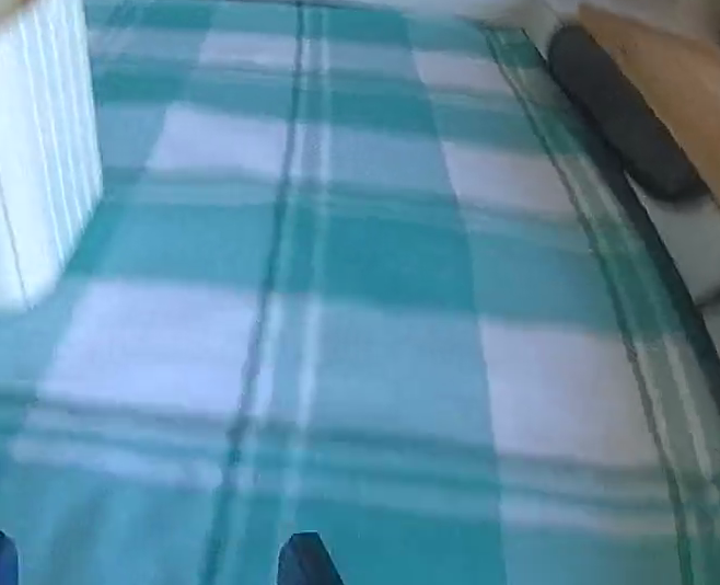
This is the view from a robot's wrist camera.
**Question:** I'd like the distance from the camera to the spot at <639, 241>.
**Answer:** 37.1 cm

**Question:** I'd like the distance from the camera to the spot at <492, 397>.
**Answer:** 27.3 cm

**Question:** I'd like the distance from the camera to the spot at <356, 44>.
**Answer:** 56.8 cm

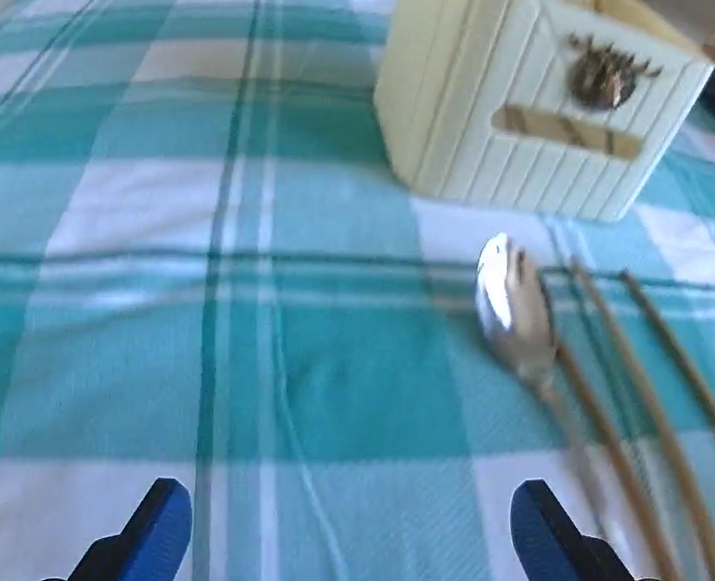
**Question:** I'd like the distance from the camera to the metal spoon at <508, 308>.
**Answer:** 21.4 cm

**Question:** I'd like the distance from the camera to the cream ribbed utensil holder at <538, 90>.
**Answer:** 22.6 cm

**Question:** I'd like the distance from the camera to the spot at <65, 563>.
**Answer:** 13.0 cm

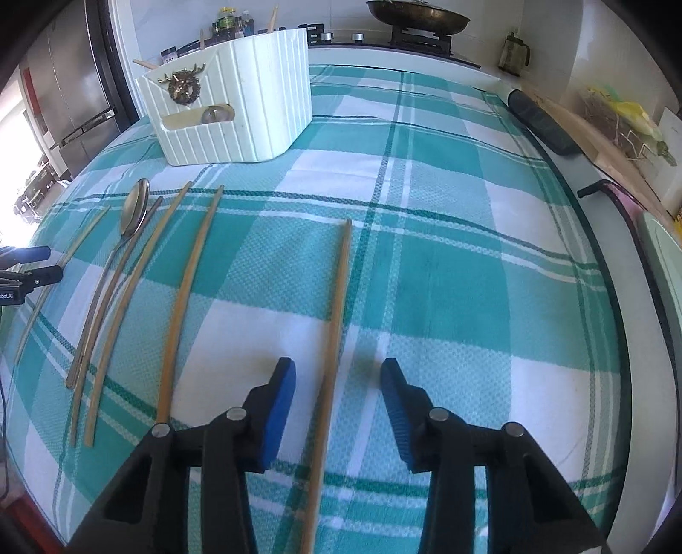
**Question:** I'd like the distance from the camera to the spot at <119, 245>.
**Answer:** 17.5 cm

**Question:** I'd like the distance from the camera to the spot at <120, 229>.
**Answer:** 18.1 cm

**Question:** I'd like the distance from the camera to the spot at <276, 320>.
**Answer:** 14.0 cm

